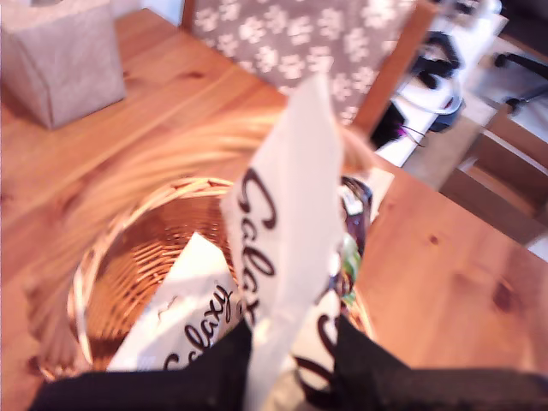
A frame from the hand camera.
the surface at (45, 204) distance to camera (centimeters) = 37.8
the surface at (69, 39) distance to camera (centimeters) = 37.0
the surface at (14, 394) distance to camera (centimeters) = 28.8
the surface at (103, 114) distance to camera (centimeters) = 45.5
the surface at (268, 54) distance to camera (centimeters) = 52.4
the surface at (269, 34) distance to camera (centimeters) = 51.0
